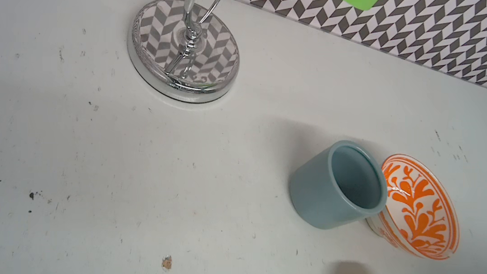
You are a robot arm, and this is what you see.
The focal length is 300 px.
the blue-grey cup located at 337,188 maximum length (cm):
9.8
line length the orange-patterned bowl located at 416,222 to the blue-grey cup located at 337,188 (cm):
17.5
